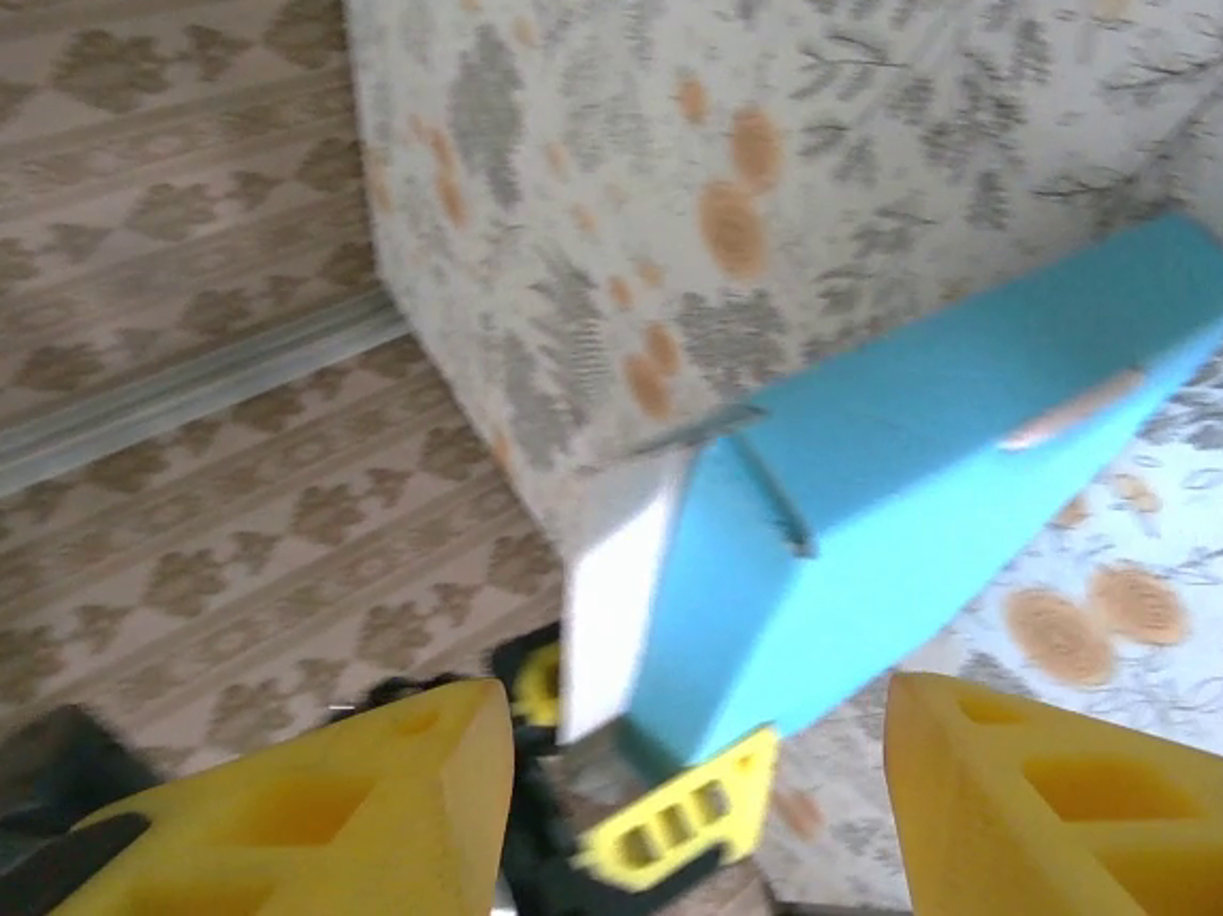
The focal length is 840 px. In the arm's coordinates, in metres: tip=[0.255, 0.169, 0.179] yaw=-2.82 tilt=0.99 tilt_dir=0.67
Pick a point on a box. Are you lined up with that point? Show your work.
Box: pixel (961, 447)
Going straight down, the gripper lands: right of the picture
Offset right in the picture ≈ -0.019 m
Offset up in the picture ≈ -0.013 m
Picture right, in the arm's axes = (cos(yaw), sin(yaw)) = (cos(-2.82), sin(-2.82)) = (-0.949, -0.316)
Picture up, in the arm's axes = (-sin(yaw), cos(yaw)) = (0.316, -0.949)
Move = offset right * picture right + offset up * picture up = -0.019 * (-0.949, -0.316) + (-0.013) * (0.316, -0.949) = (0.014, 0.018) m
Goal = tip + move = (0.255, 0.169) + (0.014, 0.018) = (0.269, 0.187) m
Distance to move = sqrt(0.014^2 + 0.018^2) = 0.023 m
Lined up (within 0.02 m)? 0.023 >= 0.02, so no
